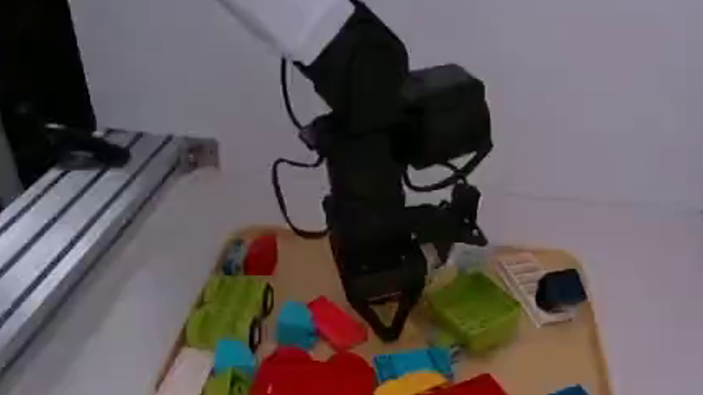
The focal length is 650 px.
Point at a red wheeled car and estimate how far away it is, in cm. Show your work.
Position in the image: (294, 387)
Edges: (254, 381), (372, 394)
Size in the image = sqrt((372 - 254)**2 + (394 - 381)**2) = 119 px
Physical size ~ 9.3 cm
Depth = focal length * physical size / size in the image = 650 * 9.3 / 119 = 50.8 cm
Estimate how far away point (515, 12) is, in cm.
68.3
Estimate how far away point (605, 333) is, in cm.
61.2
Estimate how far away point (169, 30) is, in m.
0.736
